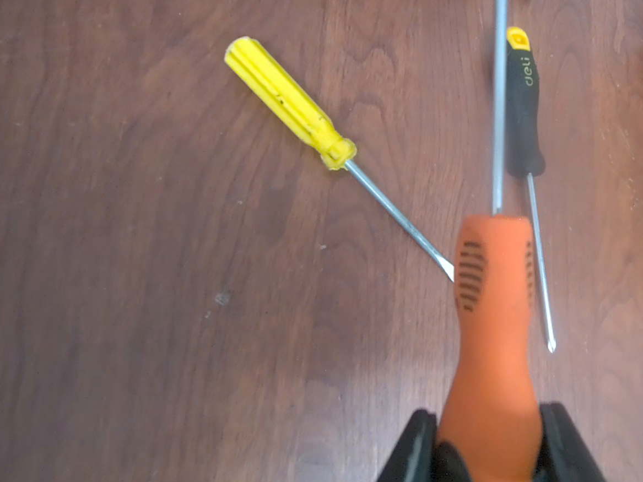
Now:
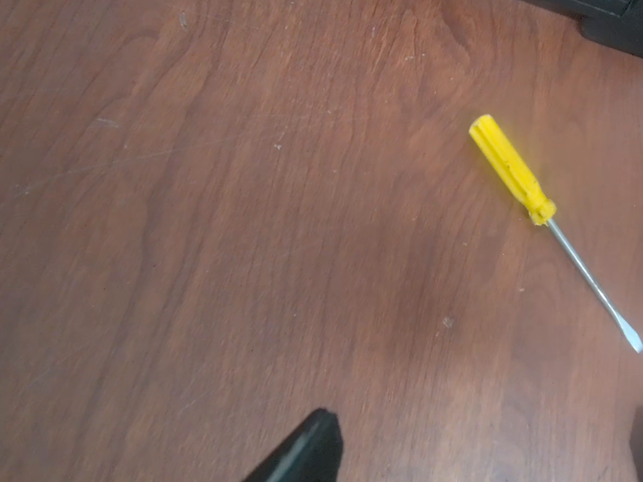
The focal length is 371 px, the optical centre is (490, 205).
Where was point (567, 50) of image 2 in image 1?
out of view
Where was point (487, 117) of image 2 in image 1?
[244, 41]
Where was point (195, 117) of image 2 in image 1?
out of view
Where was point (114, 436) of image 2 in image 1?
out of view
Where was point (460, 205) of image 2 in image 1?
[230, 156]
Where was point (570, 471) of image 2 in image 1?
[395, 432]
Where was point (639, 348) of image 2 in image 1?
hidden
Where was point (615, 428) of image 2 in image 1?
[445, 376]
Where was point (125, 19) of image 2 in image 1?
out of view
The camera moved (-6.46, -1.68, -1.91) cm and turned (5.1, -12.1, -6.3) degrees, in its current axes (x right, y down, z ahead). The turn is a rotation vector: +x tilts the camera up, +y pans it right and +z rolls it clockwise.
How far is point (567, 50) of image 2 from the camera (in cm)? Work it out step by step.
In image 1: out of view, so can't triangulate
Estimated depth ≈ 26.2 cm
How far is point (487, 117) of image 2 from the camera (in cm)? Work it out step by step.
In image 1: (244, 41)
Lens distortion: small, but non-square pixels can throw off triangulation
Estimated depth ≈ 21.7 cm
